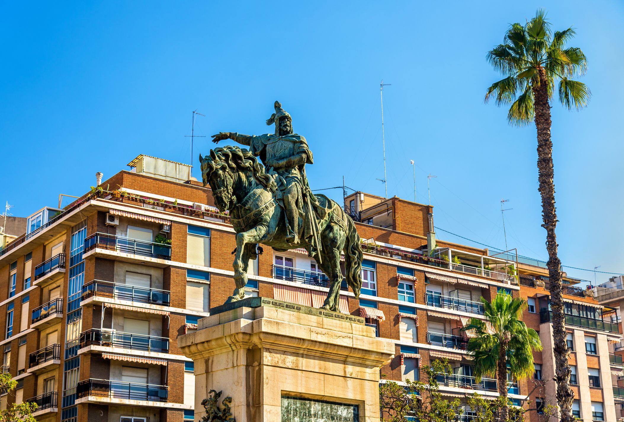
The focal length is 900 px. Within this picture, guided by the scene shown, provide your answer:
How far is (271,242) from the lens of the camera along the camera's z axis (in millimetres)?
17656

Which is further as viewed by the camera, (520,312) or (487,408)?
(520,312)

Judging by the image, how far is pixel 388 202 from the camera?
79.1 metres

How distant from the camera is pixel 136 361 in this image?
54844 millimetres

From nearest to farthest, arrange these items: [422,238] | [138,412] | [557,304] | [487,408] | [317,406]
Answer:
1. [317,406]
2. [557,304]
3. [487,408]
4. [138,412]
5. [422,238]

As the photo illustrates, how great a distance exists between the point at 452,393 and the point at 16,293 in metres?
33.1

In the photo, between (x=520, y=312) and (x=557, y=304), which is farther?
(x=520, y=312)

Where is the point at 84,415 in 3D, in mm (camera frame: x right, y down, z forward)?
(-13307, 11957, 52844)

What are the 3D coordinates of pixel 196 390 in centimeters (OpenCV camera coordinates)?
(-212, 328, 1658)

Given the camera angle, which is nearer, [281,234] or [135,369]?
[281,234]

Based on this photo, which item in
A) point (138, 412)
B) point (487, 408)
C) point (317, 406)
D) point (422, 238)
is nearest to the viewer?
point (317, 406)

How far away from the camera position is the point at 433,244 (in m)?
76.8

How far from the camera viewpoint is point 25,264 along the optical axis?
6431 cm

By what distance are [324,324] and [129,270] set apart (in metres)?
42.0

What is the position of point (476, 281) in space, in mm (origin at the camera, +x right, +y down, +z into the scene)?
(13623, 5796, 74688)

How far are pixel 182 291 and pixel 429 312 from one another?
21791 mm

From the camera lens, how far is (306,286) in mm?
64375

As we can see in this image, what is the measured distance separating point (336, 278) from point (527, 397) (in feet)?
138

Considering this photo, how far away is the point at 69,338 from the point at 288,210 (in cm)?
4298

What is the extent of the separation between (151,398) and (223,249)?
11254mm

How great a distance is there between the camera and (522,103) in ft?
130

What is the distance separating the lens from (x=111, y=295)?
5556 cm

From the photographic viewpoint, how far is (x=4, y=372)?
62531 mm
